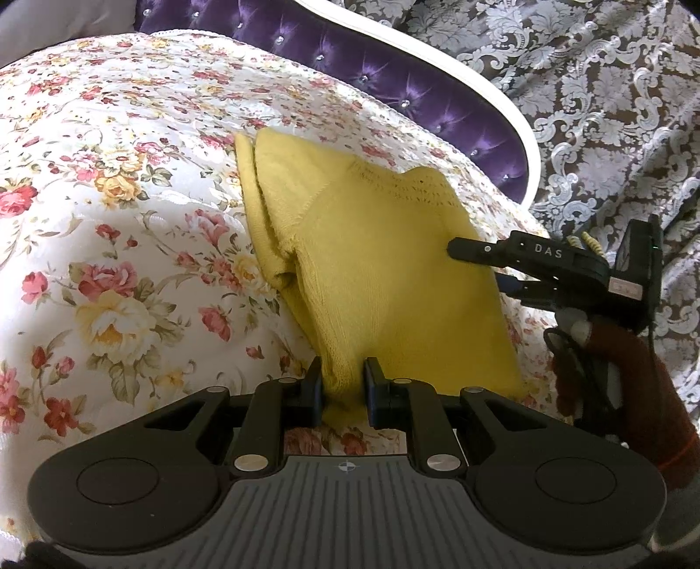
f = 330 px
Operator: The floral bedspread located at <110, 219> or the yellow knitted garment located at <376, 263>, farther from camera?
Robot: The yellow knitted garment is deeper.
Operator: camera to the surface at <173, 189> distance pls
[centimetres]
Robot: About 16.5 centimetres from the camera.
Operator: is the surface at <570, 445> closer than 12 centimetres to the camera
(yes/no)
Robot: yes
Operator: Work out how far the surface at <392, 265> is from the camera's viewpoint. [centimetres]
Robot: Roughly 20.3 centimetres.
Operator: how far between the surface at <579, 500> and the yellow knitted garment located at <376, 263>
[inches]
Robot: They're about 6.6 inches apart.
